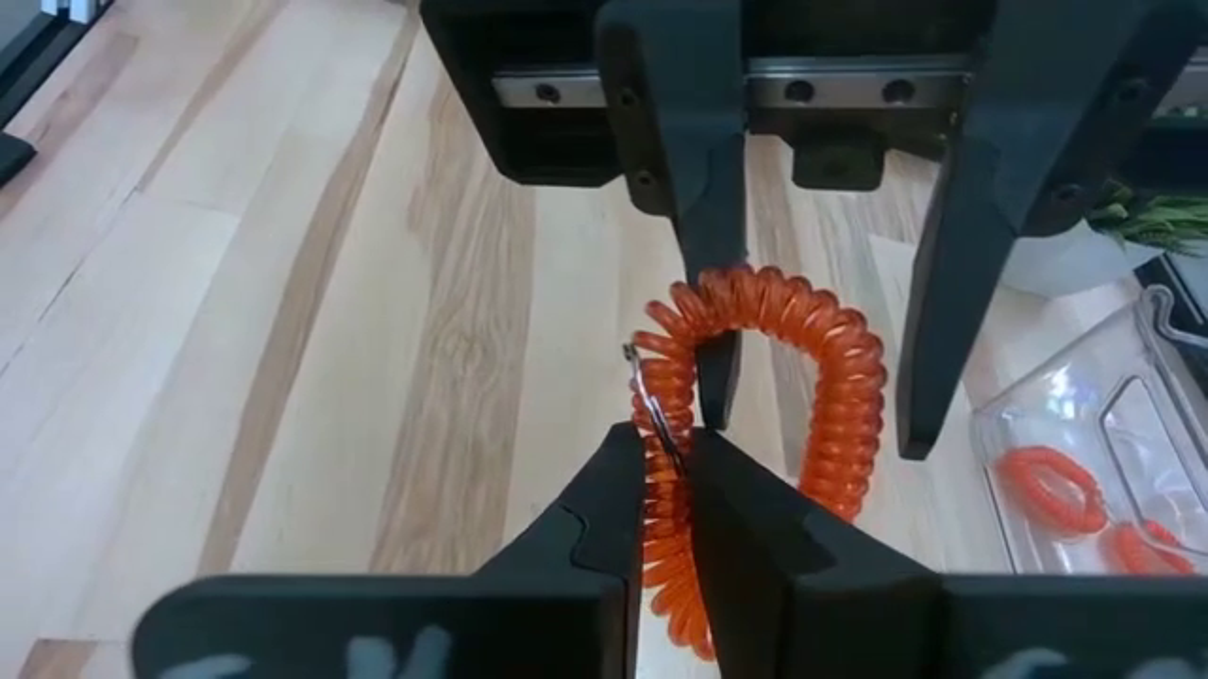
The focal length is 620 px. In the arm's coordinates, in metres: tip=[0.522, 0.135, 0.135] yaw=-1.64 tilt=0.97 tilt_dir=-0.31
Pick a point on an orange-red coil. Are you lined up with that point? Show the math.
Orange-red coil: at (748, 300)
Where the gripper would land, going straight down: (666, 448)
Error right in the image ≈ 0.005 m
Error up in the image ≈ 0.017 m
Image right, in the arm's axes = (cos(yaw), sin(yaw)) = (cos(-1.64), sin(-1.64)) = (-0.069, -0.998)
Image up, in the arm's axes = (-sin(yaw), cos(yaw)) = (0.998, -0.069)
Move = error right × image right + error up × image up = 0.005 × (-0.069, -0.998) + 0.017 × (0.998, -0.069) = (0.017, -0.006) m
Target = tip + move = (0.522, 0.135) + (0.017, -0.006) = (0.539, 0.129) m
Length of the move = √(0.017² + (-0.006)²) = 0.018 m
Lined up (within 0.02 m)? 0.018 < 0.02, so yes
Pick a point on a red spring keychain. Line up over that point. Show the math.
Red spring keychain: at (1033, 464)
Where the gripper would land, going straight down: (666, 448)
Error right in the image ≈ 0.292 m
Error up in the image ≈ 0.085 m (measured in the arm's xy plane; from this camera angle, the point appears below the landing spot)
Image right, in the arm's axes = (cos(yaw), sin(yaw)) = (cos(-1.64), sin(-1.64)) = (-0.069, -0.998)
Image up, in the arm's axes = (-sin(yaw), cos(yaw)) = (0.998, -0.069)
Move = error right × image right + error up × image up = 0.292 × (-0.069, -0.998) + 0.085 × (0.998, -0.069) = (0.065, -0.297) m
Target = tip + move = (0.522, 0.135) + (0.065, -0.297) = (0.587, -0.162) m
Length of the move = √(0.065² + (-0.297)²) = 0.304 m
Lined up before moving (within 0.02 m)? 0.304 ≥ 0.02, so no
